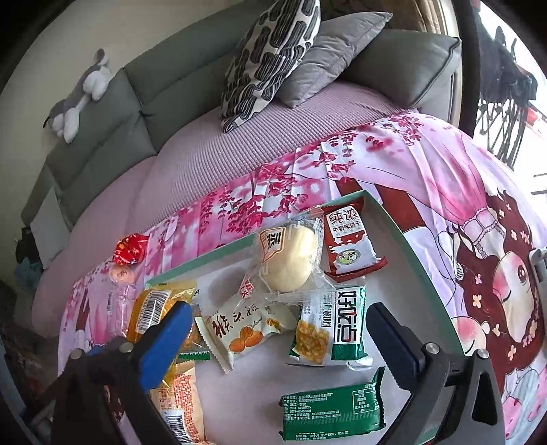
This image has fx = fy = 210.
From this vantage point, how far off is the green biscuit packet at (333, 412) (centimeters)? Roughly is fine. 10
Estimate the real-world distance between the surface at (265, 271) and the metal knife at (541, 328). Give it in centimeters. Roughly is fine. Not in frame.
From where this photo was taken, how far away is the surface at (328, 314) (centimeters)? Roughly is fine. 15
Which one is farther, camera-wise: the surface at (306, 159) or the surface at (382, 91)? surface at (382, 91)
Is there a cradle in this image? No.
